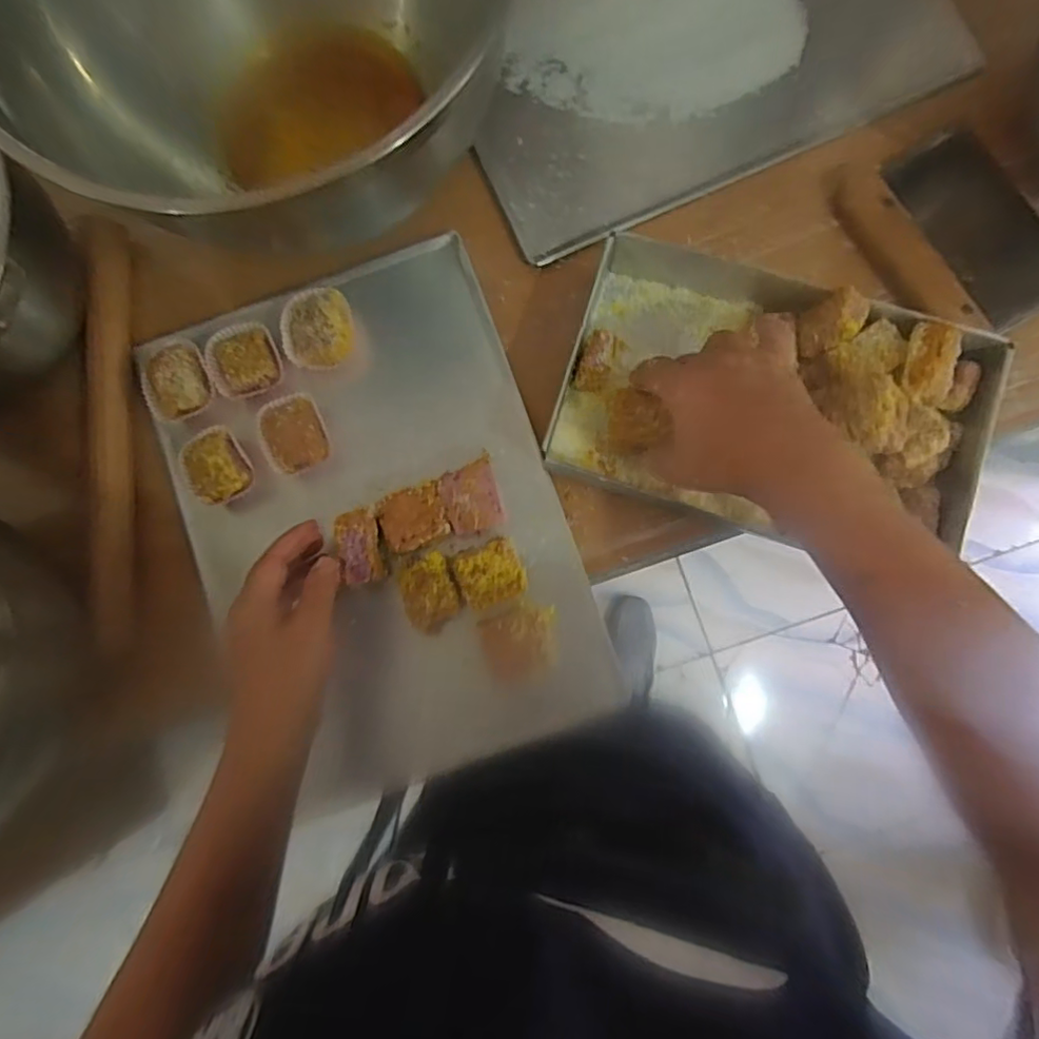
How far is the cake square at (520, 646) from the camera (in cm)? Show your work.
Endpoints: (517, 601), (516, 680)
True size ≈ 5.3 cm
Apparent size = √((517 - 516)² + (680 - 601)²) = 79 px
Focal length ≈ 620 px
Depth = focal length × true size / apparent size = 620 × 5.3 / 79 = 41.6 cm
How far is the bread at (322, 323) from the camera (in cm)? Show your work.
Endpoints: (319, 287), (319, 370)
True size ≈ 5.9 cm
Apparent size = 370 - 287 = 83 px
Depth = focal length × true size / apparent size = 620 × 5.9 / 83 = 44.1 cm
